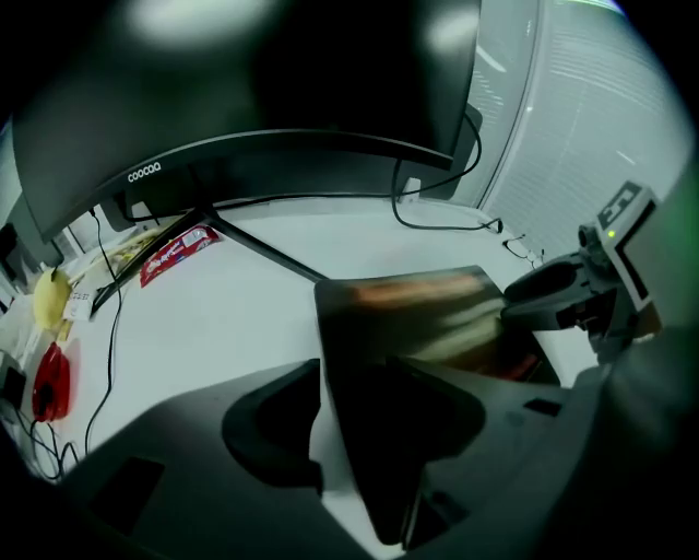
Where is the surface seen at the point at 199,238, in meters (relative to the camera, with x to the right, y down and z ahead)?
(-0.186, -0.050, 0.157)

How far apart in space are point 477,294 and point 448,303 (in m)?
0.056

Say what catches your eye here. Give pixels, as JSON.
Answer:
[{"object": "curved monitor", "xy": [253, 88]}]

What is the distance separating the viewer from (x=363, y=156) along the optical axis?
25.7cm

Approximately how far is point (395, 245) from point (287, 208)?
188 millimetres

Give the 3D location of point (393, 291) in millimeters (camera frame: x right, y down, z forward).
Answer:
(42, 11, 161)

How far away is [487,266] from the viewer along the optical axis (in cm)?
22.6

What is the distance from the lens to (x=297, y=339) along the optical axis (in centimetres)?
11.8

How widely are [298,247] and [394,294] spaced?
0.122 m

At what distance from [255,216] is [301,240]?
106mm

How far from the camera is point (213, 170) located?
18.5 cm

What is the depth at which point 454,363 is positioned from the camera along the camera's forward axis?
123 mm

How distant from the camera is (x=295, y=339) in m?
0.117

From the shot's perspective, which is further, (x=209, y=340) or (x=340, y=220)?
(x=340, y=220)

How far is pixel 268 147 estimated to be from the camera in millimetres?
102

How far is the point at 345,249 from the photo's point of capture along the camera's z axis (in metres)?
0.198

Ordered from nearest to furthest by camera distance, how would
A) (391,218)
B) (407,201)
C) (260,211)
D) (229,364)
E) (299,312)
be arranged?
1. (229,364)
2. (299,312)
3. (260,211)
4. (391,218)
5. (407,201)

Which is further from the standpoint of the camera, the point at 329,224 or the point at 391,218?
the point at 391,218
